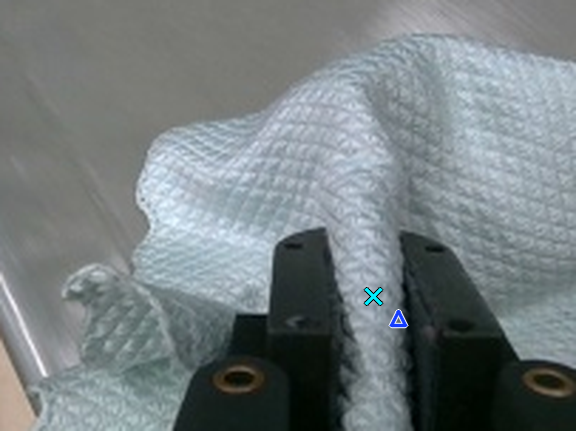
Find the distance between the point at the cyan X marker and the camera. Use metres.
Depth: 0.089 m.
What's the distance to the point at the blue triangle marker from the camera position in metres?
0.088 m from the camera.
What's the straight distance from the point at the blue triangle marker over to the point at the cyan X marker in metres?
Close to 0.005 m.
